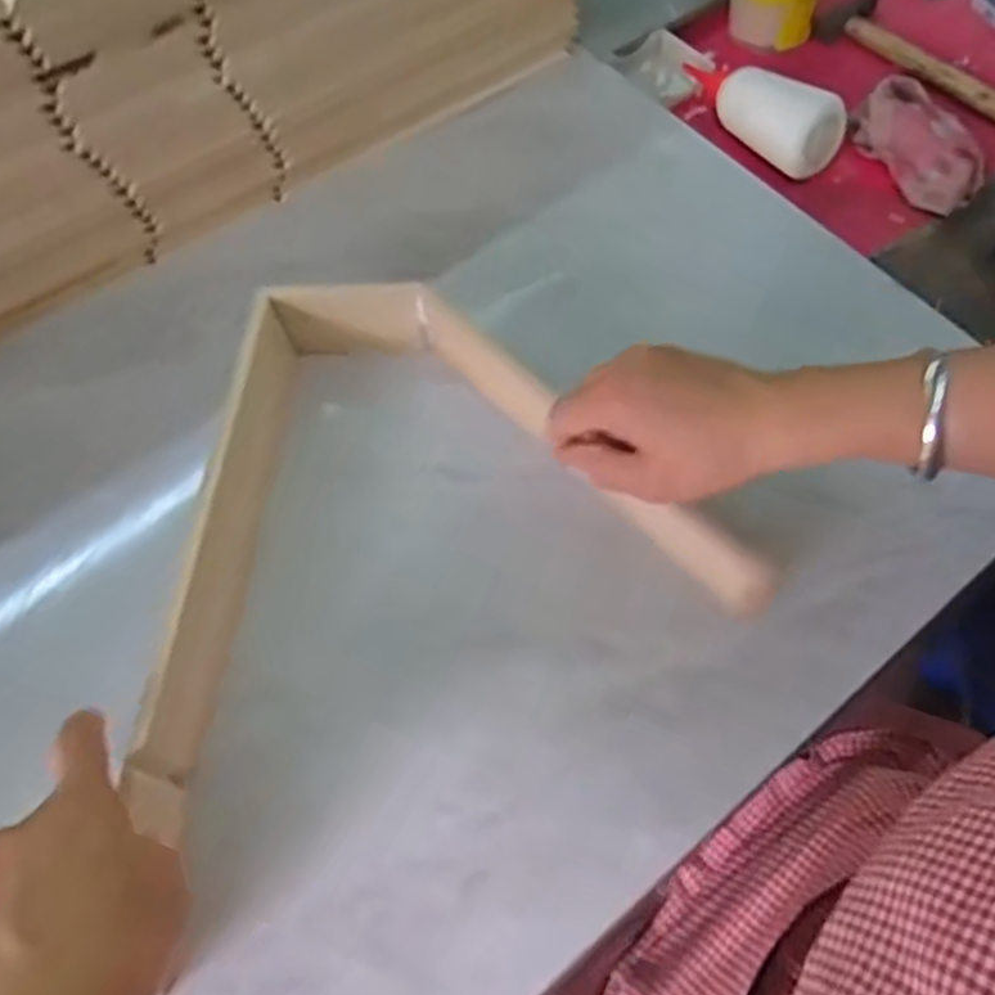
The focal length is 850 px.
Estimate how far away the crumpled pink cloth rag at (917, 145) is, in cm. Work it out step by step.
Edge pixels: (867, 95), (971, 198)
Real size ≈ 11.6 cm
Apparent size = √((971 − 867)² + (198 − 95)²) = 146 px
Depth = focal length × real size / apparent size = 850 × 11.6 / 146 = 67.5 cm
